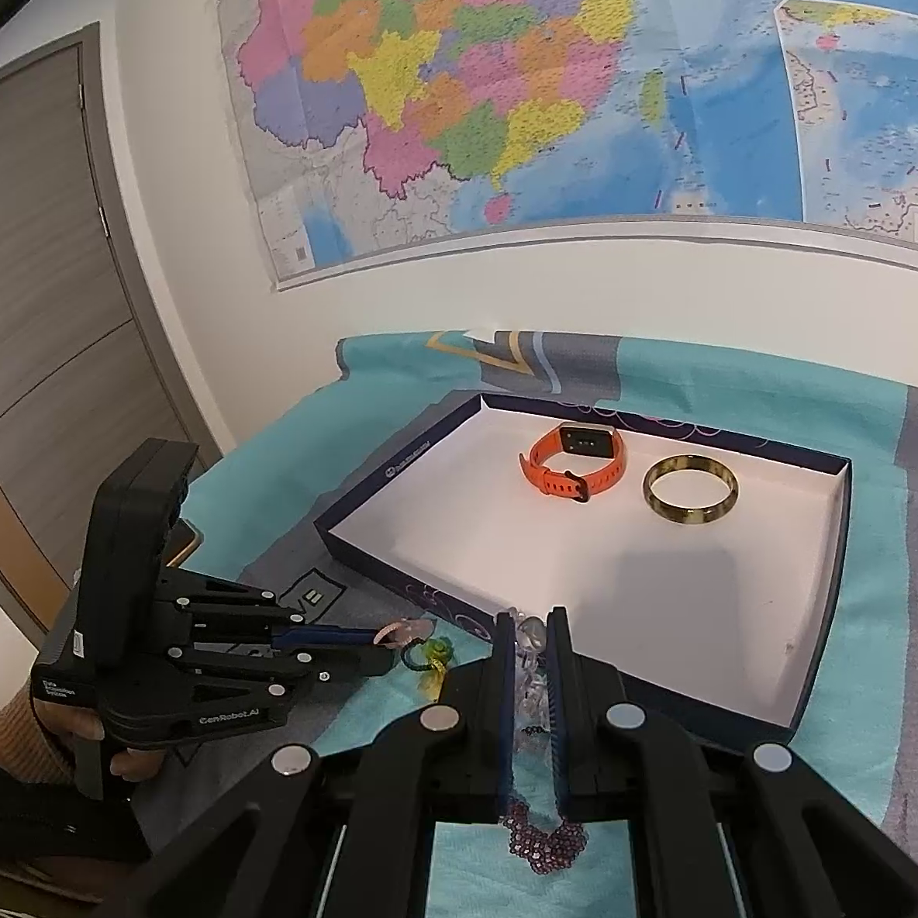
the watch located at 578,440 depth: 34.2 centimeters
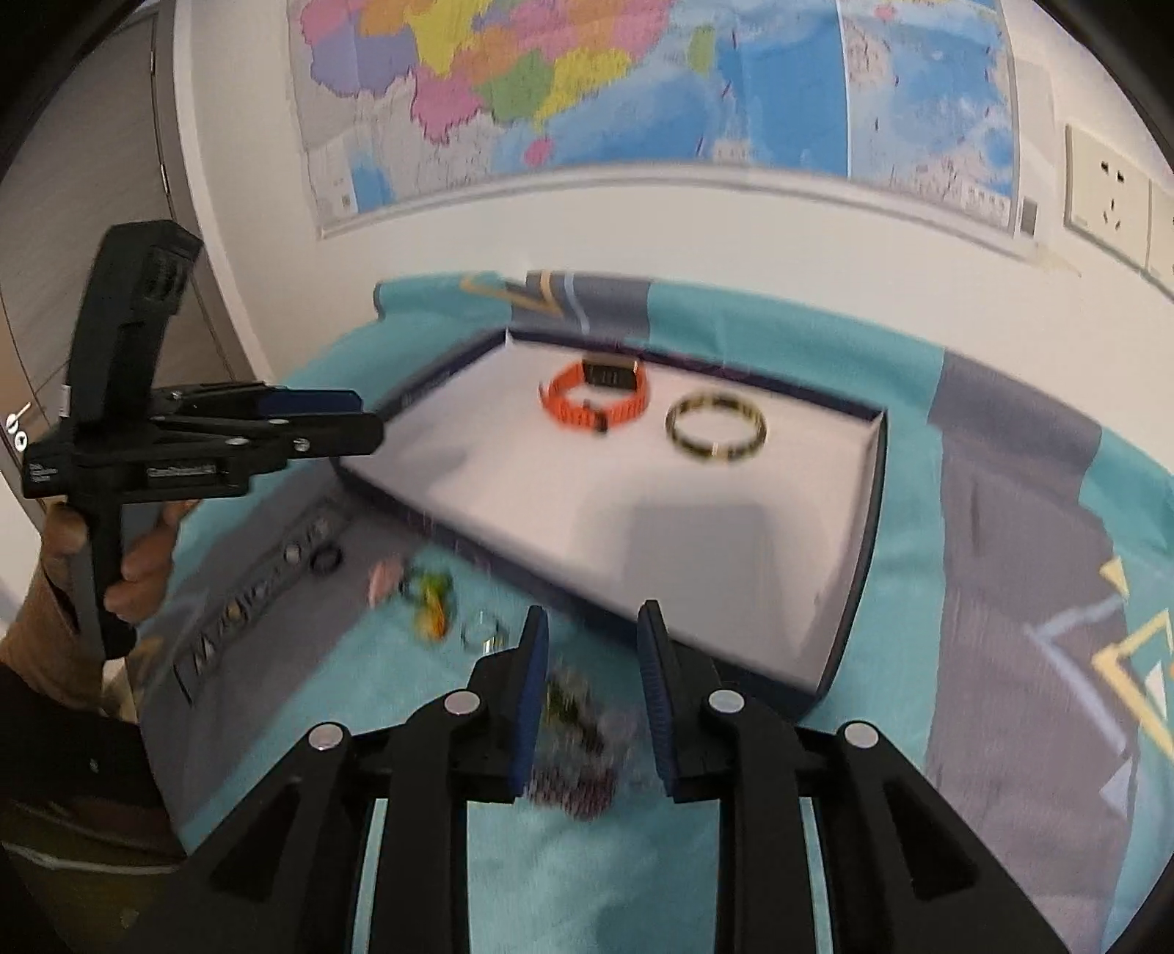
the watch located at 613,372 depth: 30.0 centimeters
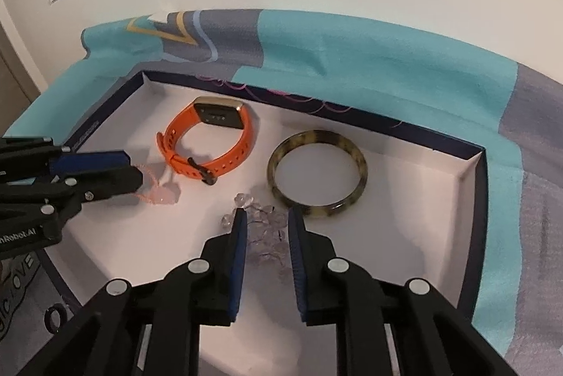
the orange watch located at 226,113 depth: 19.2 centimeters
